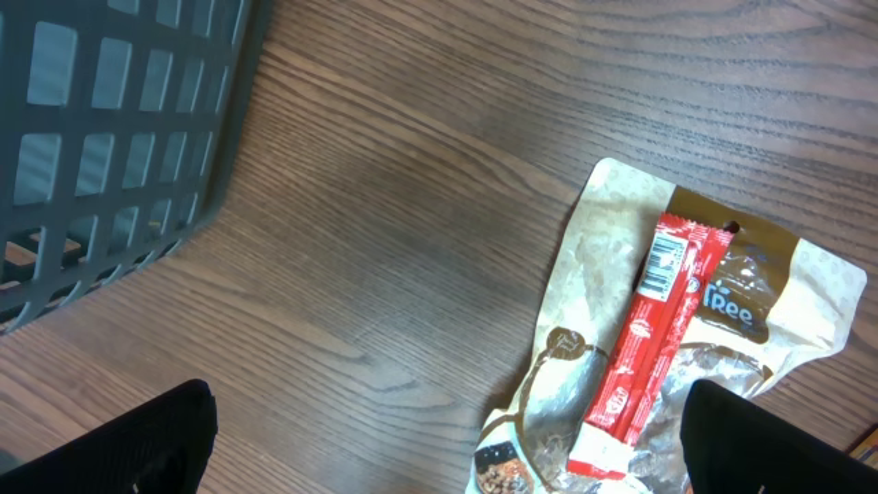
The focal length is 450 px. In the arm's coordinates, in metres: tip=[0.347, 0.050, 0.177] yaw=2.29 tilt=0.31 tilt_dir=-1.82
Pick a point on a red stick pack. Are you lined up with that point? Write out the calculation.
Red stick pack: pixel (687, 251)
Where the gripper would land: (494, 245)
Error right in the image: about 0.097 m
Error up in the image: about 0.009 m
Image right, in the arm's axes = (cos(yaw), sin(yaw)) = (cos(2.29), sin(2.29)) = (-0.659, 0.752)
Image up, in the arm's axes = (-sin(yaw), cos(yaw)) = (-0.752, -0.659)
Move = error right * image right + error up * image up = 0.097 * (-0.659, 0.752) + 0.009 * (-0.752, -0.659) = (-0.071, 0.067) m
Target = tip + move = (0.347, 0.050) + (-0.071, 0.067) = (0.276, 0.117) m
Distance to move = sqrt((-0.071)^2 + 0.067^2) = 0.098 m
Lined up (within 0.02 m)? 0.098 >= 0.02, so no
